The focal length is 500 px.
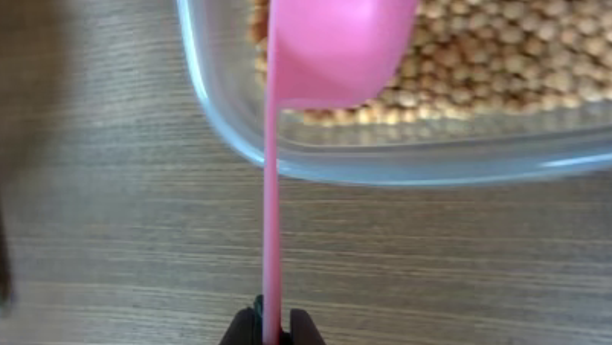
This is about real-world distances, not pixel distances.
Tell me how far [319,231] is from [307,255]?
14mm

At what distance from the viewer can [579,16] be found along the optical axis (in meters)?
0.164

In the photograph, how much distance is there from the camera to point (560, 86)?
16.5cm

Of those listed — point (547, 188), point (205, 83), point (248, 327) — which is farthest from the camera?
point (547, 188)

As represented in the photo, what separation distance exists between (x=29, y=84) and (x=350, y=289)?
0.619 ft

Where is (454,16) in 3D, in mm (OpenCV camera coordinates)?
(53, -57, 180)

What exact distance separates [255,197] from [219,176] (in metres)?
0.020

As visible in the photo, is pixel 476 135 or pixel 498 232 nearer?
pixel 476 135

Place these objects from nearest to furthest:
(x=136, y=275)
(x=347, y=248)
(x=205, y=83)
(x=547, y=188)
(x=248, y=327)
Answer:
1. (x=248, y=327)
2. (x=205, y=83)
3. (x=547, y=188)
4. (x=347, y=248)
5. (x=136, y=275)

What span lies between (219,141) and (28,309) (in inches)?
6.00

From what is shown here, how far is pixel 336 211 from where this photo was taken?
9.00 inches

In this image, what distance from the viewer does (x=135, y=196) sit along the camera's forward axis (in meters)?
0.244

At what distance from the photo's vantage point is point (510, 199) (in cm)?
21.5

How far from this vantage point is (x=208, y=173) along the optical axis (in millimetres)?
235

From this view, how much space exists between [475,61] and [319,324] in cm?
14.1

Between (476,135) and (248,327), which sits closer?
(248,327)

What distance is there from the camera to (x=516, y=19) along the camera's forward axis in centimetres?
17.3

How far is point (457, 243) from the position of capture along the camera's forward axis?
0.223 meters

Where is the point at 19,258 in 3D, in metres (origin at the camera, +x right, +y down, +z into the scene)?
(-0.158, 0.048, 0.264)

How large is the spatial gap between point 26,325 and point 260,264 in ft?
0.479

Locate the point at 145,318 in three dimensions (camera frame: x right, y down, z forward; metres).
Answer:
(-0.085, 0.077, 0.258)

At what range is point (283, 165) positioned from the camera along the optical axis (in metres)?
0.153

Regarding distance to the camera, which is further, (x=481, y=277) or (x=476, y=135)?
(x=481, y=277)
